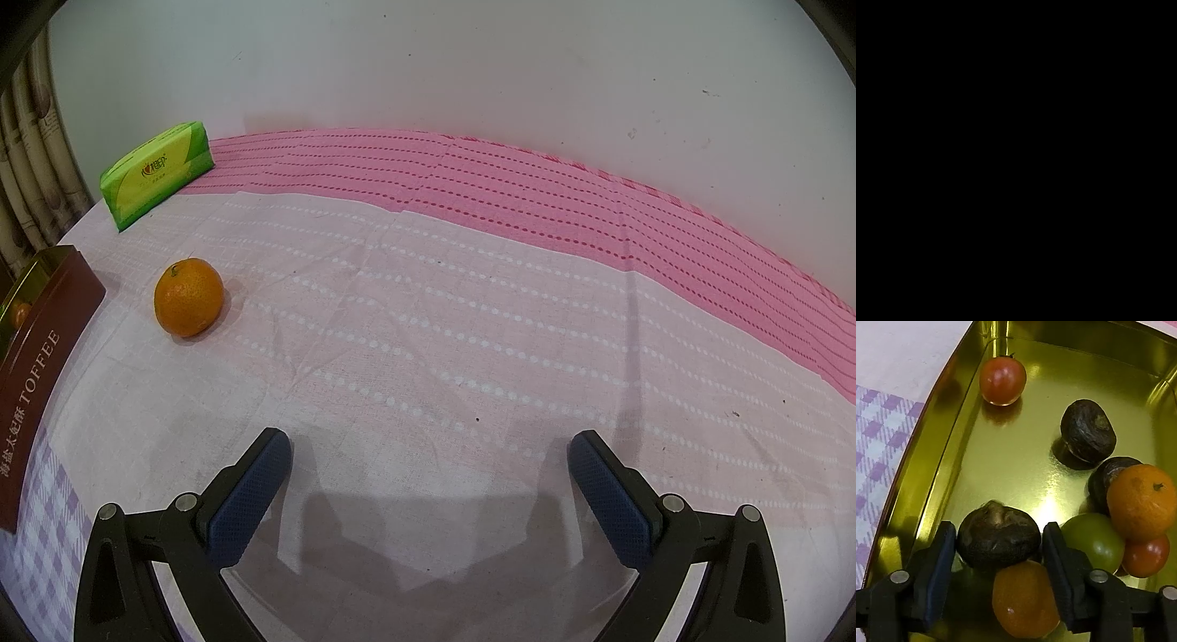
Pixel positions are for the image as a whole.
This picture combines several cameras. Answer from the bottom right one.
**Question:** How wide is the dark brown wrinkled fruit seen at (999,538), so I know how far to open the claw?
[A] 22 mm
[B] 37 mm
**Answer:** B

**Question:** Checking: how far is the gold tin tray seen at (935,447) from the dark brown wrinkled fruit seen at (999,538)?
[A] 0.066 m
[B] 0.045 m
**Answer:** A

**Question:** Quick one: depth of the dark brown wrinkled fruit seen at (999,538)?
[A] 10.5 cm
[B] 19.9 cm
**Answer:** A

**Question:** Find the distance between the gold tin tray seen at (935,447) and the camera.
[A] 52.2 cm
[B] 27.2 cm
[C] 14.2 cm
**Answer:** C

